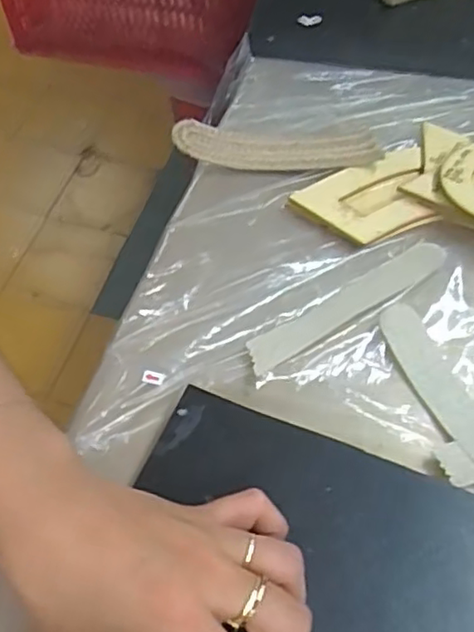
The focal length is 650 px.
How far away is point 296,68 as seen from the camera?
52.3 cm

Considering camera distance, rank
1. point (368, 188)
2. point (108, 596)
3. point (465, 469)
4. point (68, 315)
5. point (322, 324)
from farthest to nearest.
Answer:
point (68, 315)
point (368, 188)
point (322, 324)
point (465, 469)
point (108, 596)

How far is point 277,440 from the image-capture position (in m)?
0.333

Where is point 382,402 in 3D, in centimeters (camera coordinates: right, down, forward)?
(8.0, 4.8, 36.4)

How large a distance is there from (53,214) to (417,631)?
4.310 feet

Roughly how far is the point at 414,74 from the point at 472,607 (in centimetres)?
39.4

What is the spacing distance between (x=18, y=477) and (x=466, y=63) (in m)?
0.447

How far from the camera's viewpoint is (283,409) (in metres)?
0.356

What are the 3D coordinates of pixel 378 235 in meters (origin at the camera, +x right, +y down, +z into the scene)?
(0.091, -0.052, 0.424)

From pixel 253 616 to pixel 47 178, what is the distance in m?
1.642

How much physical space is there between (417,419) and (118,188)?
4.188ft

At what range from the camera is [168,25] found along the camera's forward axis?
1029 millimetres

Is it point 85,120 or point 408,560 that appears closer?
point 408,560

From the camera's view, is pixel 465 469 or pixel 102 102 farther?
pixel 102 102

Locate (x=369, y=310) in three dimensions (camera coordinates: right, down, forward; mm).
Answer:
(78, -3, 389)

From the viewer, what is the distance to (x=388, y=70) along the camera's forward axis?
0.526 metres

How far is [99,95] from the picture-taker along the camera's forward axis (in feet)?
4.965

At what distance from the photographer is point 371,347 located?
14.96 inches

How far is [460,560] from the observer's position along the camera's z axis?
29.7 cm

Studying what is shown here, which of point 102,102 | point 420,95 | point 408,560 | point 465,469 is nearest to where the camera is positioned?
point 408,560

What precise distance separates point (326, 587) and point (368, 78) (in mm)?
387

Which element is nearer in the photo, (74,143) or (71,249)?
(71,249)

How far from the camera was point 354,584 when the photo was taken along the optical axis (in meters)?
0.293
